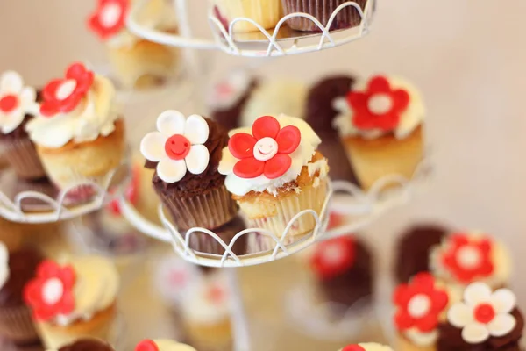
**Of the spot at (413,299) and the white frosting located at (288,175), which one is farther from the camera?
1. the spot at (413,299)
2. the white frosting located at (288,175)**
1. the spot at (413,299)

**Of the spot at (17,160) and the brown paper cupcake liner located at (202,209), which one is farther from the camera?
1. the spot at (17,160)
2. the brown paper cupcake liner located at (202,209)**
1. the spot at (17,160)

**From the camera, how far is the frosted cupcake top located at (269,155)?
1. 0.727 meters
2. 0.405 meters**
2. 0.405 meters

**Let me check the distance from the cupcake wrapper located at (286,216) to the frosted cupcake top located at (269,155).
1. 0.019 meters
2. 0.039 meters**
2. 0.039 meters

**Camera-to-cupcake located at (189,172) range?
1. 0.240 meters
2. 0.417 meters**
2. 0.417 meters

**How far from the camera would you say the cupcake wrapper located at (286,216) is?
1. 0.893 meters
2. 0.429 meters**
2. 0.429 meters

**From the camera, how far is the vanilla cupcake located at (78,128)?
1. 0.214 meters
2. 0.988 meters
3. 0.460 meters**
3. 0.460 meters

